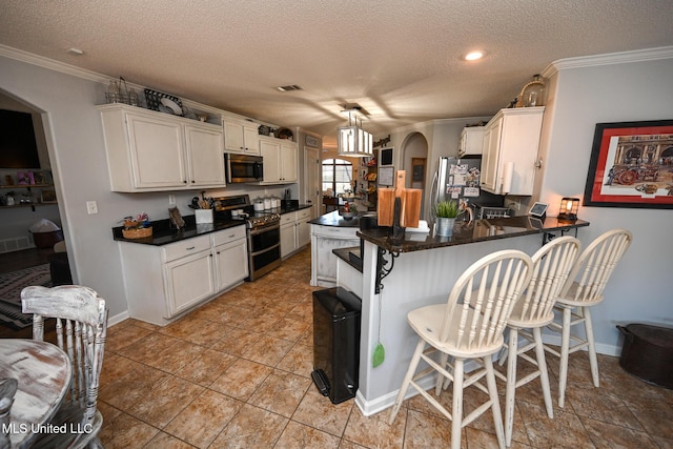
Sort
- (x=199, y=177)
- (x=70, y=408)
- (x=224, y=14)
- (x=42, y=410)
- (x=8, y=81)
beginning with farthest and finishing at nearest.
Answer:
(x=199, y=177) → (x=8, y=81) → (x=224, y=14) → (x=70, y=408) → (x=42, y=410)

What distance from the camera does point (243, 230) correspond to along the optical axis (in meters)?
3.56

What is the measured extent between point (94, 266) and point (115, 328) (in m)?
0.65

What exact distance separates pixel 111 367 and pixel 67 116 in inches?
84.4

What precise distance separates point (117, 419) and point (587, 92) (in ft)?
13.4

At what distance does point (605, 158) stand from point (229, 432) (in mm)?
3327

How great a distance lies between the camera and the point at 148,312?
274cm

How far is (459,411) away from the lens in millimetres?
1309

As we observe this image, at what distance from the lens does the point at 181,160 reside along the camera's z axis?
9.71 ft

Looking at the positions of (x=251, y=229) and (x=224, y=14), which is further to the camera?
(x=251, y=229)

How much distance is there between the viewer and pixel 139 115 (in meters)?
2.55

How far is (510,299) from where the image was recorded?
1232mm

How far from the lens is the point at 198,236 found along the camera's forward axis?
2.88 meters

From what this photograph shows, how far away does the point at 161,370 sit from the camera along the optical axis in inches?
82.0

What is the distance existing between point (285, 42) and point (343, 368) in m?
2.24

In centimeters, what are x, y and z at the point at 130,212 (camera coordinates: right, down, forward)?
(-218, -12, 284)

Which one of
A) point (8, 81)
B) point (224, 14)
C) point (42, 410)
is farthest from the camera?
point (8, 81)

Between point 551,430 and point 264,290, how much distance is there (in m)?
2.95

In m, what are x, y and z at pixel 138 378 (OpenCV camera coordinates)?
(-1.48, 1.15, 2.01)

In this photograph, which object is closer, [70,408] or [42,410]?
[42,410]

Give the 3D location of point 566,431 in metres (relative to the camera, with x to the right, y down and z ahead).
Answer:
(1.36, 1.22, 1.58)

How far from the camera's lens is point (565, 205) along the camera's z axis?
2238 mm
